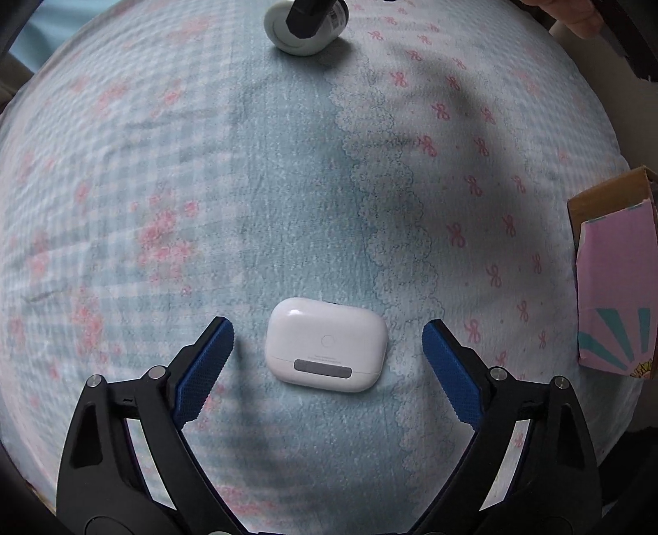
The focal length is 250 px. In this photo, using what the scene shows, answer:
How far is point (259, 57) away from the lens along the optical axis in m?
0.147

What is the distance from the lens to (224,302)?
4.88 inches

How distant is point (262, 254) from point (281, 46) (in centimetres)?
16.0

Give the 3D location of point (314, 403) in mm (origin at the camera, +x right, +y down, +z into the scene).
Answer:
(-8, 81, 119)

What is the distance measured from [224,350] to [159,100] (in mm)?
183

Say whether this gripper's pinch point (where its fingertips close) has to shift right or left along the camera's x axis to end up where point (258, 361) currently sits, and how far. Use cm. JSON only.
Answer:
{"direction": "left", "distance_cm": 3.7}

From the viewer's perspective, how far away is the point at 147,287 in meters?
0.120

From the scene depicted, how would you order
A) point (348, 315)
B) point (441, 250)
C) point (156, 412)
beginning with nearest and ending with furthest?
point (156, 412), point (348, 315), point (441, 250)

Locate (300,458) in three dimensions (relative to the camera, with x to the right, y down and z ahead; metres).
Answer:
(-0.017, 0.122, 0.113)

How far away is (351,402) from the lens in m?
0.121

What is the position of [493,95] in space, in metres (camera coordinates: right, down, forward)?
(0.147, -0.140, 0.158)

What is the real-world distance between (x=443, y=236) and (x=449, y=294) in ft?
0.112

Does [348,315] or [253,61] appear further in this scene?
[253,61]

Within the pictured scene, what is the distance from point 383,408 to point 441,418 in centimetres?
4.3

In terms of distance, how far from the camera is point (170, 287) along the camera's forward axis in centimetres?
12.2

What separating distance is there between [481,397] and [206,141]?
0.607ft

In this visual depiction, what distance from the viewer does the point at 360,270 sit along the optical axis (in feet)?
0.438

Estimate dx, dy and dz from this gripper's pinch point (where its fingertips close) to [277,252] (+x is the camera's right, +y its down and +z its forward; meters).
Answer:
(-0.027, -0.035, 0.000)

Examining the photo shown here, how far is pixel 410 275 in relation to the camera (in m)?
0.135

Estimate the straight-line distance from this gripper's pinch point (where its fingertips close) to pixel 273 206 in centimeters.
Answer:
6.7

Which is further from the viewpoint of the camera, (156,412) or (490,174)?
(490,174)

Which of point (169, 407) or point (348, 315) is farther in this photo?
point (348, 315)

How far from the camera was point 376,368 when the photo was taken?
0.111m

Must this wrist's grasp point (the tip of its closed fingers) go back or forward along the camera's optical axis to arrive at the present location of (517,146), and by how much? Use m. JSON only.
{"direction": "forward", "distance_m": 0.022}

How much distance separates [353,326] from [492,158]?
153 mm

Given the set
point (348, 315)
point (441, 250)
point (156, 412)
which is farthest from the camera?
point (441, 250)

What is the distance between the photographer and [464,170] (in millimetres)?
146
